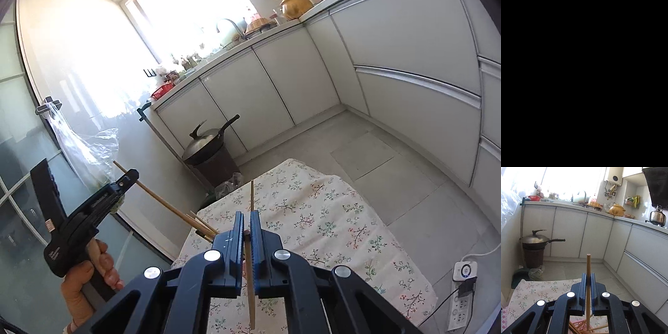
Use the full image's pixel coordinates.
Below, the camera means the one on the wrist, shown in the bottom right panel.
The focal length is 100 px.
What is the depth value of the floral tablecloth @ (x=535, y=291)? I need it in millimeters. 441 mm
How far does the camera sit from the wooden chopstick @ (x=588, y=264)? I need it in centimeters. 12.3 cm
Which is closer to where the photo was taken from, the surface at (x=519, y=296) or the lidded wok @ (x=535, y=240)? The surface at (x=519, y=296)
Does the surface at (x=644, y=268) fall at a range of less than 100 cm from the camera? Yep
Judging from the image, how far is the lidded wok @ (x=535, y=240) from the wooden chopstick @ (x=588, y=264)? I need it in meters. 0.852 m
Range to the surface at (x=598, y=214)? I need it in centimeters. 119.4 cm
